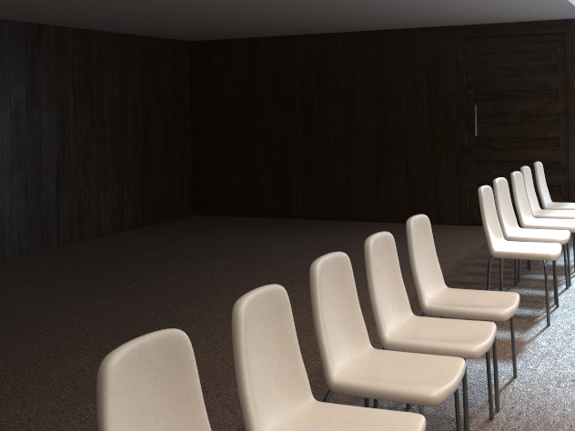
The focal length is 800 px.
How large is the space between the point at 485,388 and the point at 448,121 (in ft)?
19.0

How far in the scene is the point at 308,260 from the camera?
795 cm

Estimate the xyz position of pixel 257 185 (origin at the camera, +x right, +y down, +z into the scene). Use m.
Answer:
(-0.41, -0.41, 11.01)

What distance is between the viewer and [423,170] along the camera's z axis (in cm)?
990

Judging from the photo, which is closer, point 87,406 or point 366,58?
point 87,406

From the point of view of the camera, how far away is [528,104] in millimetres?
9223

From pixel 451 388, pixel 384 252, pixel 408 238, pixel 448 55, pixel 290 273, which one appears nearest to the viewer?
pixel 451 388

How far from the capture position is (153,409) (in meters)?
2.29

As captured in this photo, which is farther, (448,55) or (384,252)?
(448,55)

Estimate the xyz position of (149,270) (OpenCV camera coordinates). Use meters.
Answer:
(-1.28, 0.49, 7.75)

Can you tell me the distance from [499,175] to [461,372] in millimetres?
6665

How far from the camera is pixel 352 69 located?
10147 mm

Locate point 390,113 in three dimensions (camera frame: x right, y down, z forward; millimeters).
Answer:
(1305, -1285, 9990)

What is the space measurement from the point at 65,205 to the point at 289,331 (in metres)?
6.88

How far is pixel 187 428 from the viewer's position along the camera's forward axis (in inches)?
93.1

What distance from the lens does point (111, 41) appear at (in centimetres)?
973

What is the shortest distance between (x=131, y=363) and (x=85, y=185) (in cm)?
763

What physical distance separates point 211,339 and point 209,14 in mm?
3803

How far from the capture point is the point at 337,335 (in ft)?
10.9

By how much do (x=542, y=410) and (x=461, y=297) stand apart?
0.69 metres

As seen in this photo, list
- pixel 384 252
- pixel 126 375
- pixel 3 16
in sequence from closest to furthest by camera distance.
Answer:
1. pixel 126 375
2. pixel 384 252
3. pixel 3 16

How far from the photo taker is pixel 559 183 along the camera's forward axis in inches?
362

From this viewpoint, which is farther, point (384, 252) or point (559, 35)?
point (559, 35)
